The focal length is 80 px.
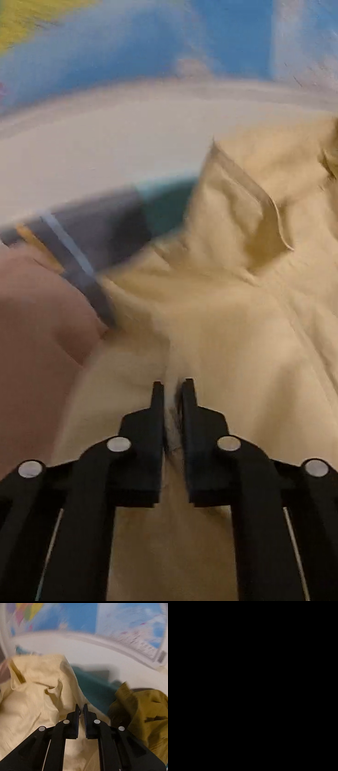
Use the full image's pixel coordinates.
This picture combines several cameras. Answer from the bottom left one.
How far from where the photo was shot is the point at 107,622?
96 millimetres

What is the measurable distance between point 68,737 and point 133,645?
0.159 m

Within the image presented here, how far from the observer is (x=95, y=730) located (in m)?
0.068

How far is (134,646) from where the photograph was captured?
0.101 m

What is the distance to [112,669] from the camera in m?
0.169

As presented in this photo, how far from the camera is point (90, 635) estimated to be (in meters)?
0.133

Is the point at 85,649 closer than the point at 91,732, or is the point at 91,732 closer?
the point at 91,732

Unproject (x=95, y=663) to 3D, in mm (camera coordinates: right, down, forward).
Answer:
(27, -57, 183)

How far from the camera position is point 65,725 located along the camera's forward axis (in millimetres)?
68

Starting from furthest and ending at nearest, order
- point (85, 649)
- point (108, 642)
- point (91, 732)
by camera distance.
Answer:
point (85, 649) > point (108, 642) > point (91, 732)

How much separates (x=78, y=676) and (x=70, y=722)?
0.486 ft

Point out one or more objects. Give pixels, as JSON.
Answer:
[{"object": "olive-green garment", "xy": [151, 716]}]

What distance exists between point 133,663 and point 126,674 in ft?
0.105

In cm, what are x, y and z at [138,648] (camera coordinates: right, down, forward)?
(9.2, -6.6, 9.9)

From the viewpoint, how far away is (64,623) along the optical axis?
0.132 meters

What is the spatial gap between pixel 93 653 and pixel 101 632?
5.6 cm

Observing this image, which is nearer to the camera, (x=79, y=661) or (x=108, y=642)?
(x=108, y=642)

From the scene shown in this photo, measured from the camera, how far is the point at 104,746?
0.044 metres
